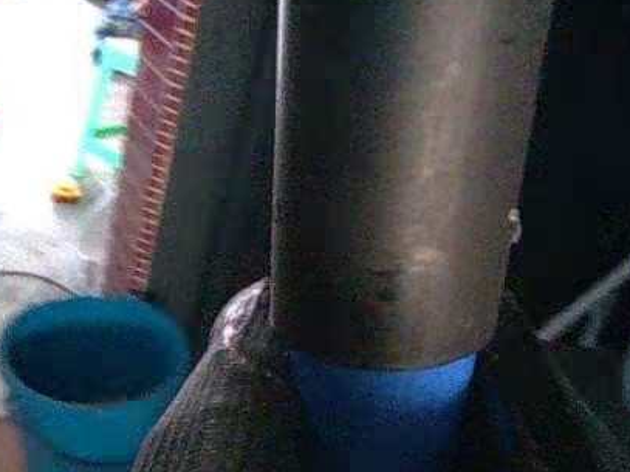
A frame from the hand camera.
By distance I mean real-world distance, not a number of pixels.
Straight-line distance, pixel column 344, row 362 to pixel column 174, row 19: 93.8 cm.
The depth of pixel column 270, row 401 is 6.0 cm.
From where the picture was taken, pixel column 133, row 81 is about 104.9 cm away.
Going straight from pixel column 232, row 352 to pixel column 369, row 379 covers 1.5 cm.
Pixel column 155, row 328 and pixel column 133, row 81 are 41.2 cm apart.
The depth of pixel column 232, row 352 is 6.2 cm.
